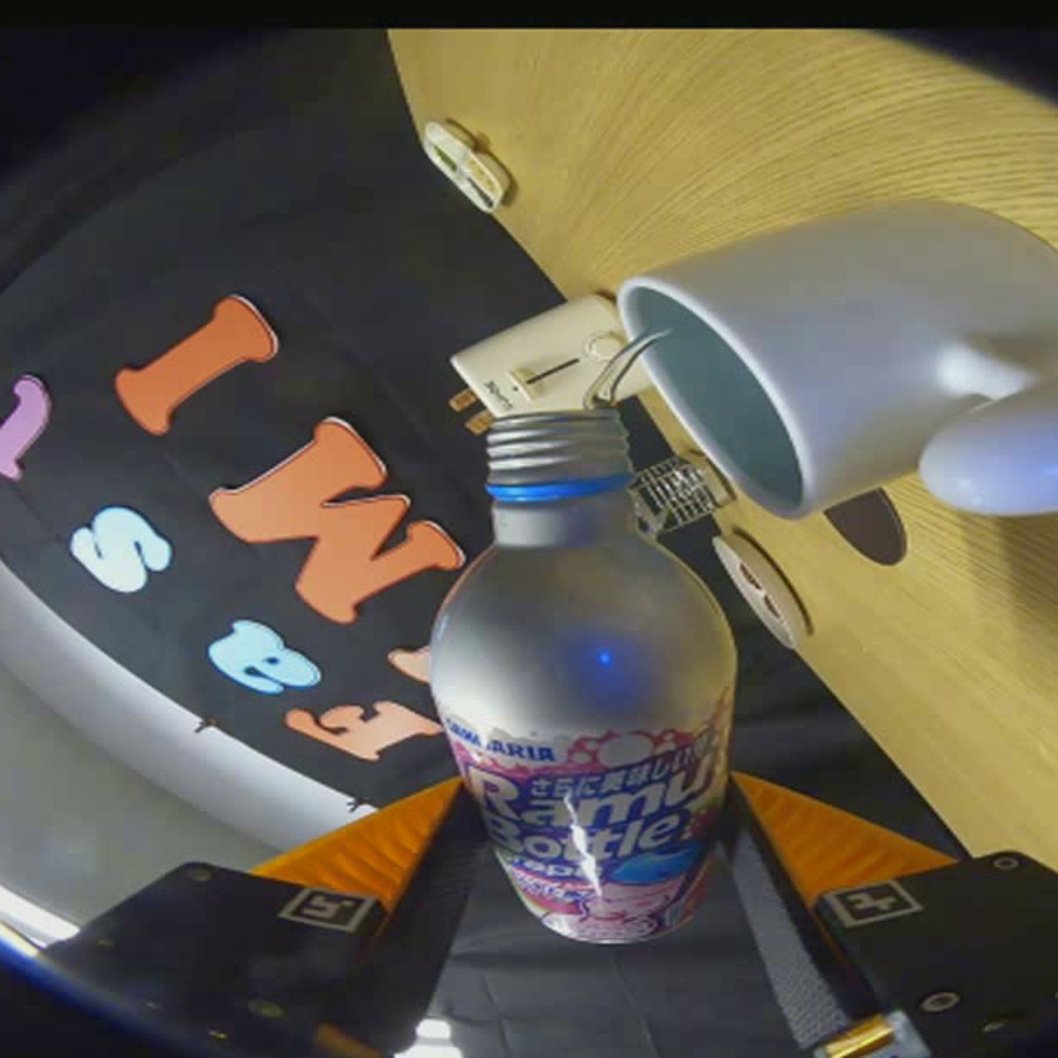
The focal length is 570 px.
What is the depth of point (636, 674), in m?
0.100
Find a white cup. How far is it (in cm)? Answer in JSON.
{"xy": [848, 353], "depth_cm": 9.0}
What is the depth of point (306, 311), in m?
0.631
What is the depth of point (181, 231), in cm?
48.2
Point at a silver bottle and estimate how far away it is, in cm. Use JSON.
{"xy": [586, 667], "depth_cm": 9.9}
